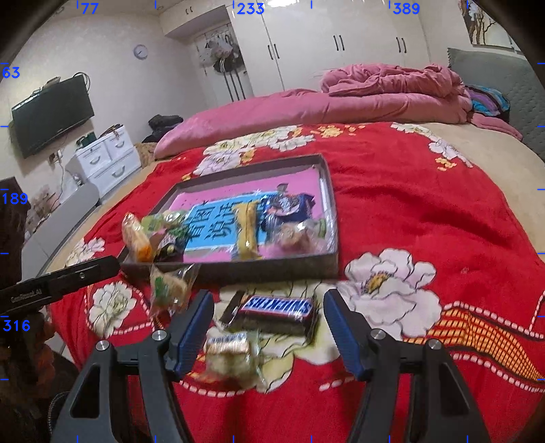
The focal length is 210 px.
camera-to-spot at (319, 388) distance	112 mm
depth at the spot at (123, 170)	1325 mm
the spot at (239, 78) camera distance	2553 mm
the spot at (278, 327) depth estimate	154 mm
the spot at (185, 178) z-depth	478 mm
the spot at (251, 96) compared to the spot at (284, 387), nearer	The spot at (284, 387)
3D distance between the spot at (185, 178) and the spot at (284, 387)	493 mm
